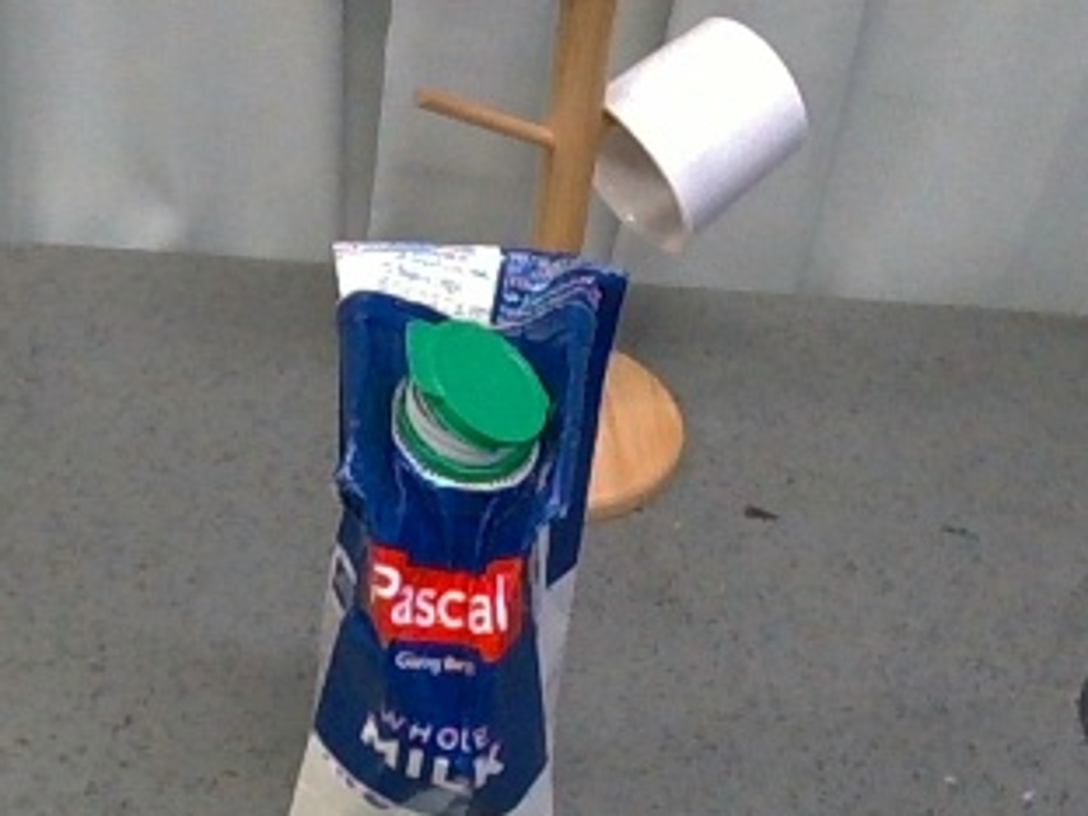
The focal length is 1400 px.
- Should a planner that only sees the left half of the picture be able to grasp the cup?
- no
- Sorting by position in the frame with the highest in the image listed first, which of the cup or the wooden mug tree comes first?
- the cup
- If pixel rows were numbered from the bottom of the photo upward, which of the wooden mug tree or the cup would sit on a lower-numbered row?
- the wooden mug tree
